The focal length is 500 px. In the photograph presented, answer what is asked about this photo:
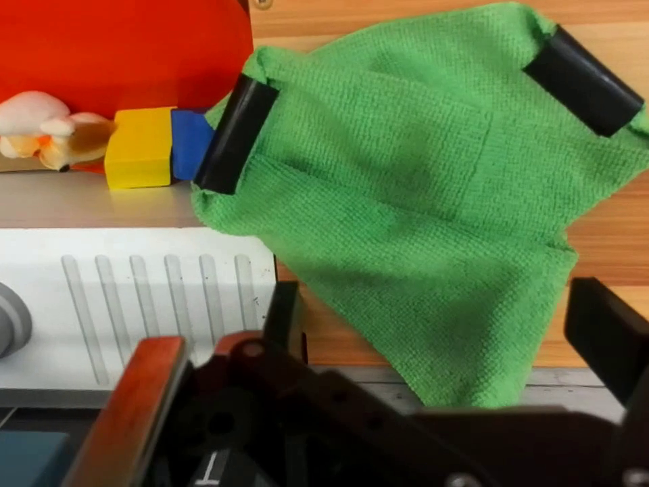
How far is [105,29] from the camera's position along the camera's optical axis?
29.4 centimetres

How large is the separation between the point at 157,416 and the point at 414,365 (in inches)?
6.54

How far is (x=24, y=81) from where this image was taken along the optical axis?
1.028ft

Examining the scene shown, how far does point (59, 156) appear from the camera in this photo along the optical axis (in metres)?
0.313

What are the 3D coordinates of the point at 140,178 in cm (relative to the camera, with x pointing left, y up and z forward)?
(11.4, 4.1, 31.7)

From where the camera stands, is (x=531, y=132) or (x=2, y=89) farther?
(x=2, y=89)

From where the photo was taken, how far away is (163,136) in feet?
1.049

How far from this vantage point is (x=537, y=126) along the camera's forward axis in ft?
0.652

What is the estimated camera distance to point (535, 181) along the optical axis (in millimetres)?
205

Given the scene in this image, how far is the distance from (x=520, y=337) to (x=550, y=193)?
0.066m

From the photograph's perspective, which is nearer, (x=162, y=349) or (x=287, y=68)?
(x=162, y=349)

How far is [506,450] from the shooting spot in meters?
0.083

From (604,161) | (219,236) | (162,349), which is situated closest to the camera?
(162,349)

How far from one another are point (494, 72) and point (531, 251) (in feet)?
0.256

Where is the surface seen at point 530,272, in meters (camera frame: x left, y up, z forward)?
(-0.091, -0.013, 0.215)

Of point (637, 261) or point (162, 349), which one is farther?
point (637, 261)

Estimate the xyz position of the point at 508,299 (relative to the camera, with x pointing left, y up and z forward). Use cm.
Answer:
(-8.3, -2.5, 21.8)

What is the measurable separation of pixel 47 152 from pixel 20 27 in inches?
2.76

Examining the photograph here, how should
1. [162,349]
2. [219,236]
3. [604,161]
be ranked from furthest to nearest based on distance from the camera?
[219,236]
[604,161]
[162,349]

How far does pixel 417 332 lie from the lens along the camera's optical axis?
0.777 feet

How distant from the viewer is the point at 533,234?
21.3 centimetres

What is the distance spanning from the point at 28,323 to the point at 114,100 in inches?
5.74

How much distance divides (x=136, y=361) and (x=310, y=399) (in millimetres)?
43
